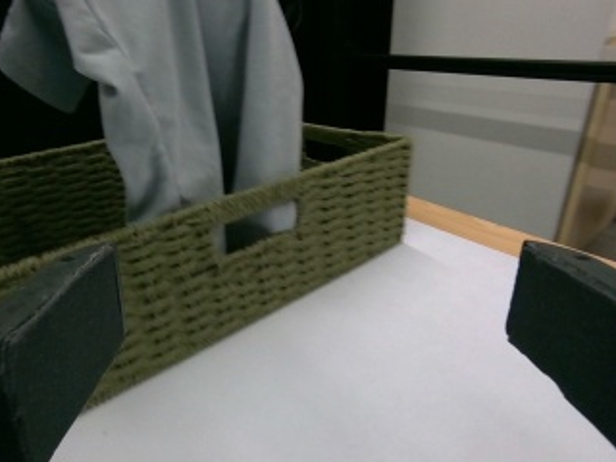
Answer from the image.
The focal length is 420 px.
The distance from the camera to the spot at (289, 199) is 33.8 cm.
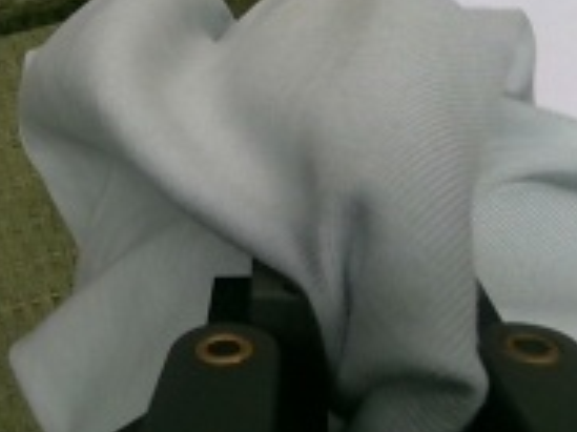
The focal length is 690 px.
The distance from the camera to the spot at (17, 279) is 41.2 cm.
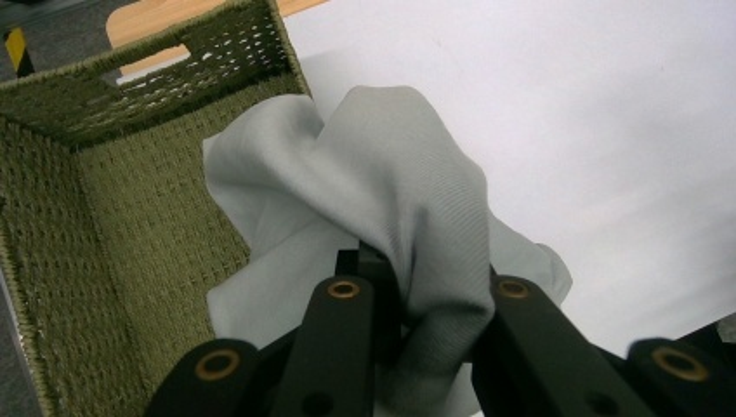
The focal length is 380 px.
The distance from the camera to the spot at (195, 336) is 37.6 cm.
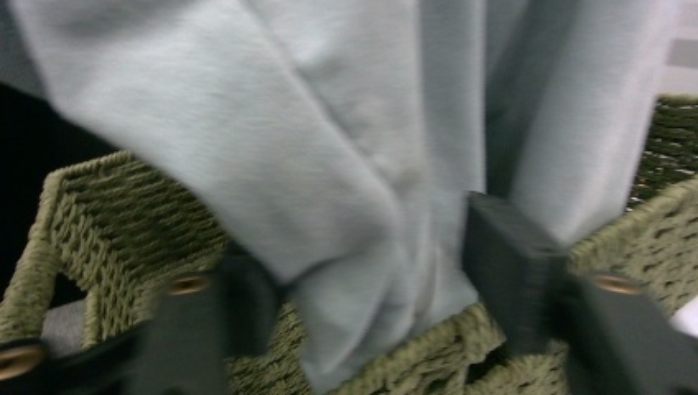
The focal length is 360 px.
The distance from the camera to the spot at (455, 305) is 10.1 cm.
